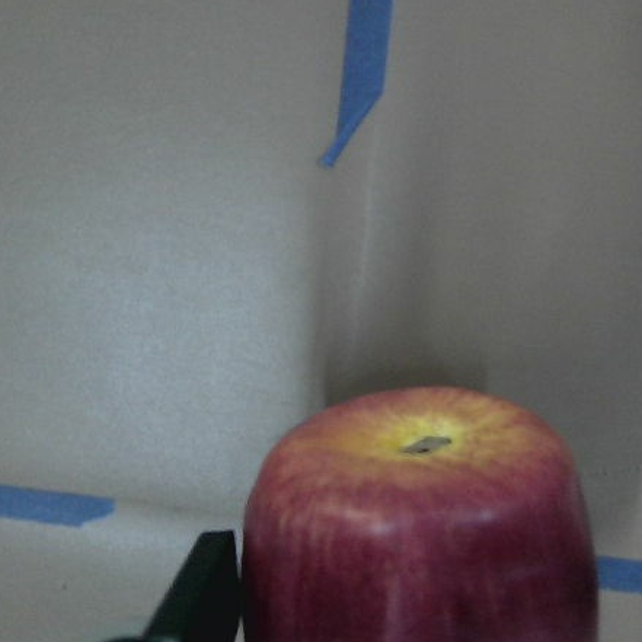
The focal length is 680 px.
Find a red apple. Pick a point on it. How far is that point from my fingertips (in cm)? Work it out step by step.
Where the fingertips would meet: at (438, 542), depth ~ 16.0 cm
Red apple: at (417, 520), depth ~ 11.8 cm
Ahead = object depth - fingertip depth = 11.8 - 16.0 = -4.2 cm
Right of the fingertips ~ -0.7 cm
Down from the fingertips ~ -1.9 cm
Straight-line distance = sqrt(ahead**2 + right**2 + down**2) = sqrt((-4.2)**2 + (-0.7)**2 + (-1.9)**2) = 4.7 cm
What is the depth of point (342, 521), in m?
0.120
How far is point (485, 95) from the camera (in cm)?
15.8
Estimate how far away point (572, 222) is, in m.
0.163
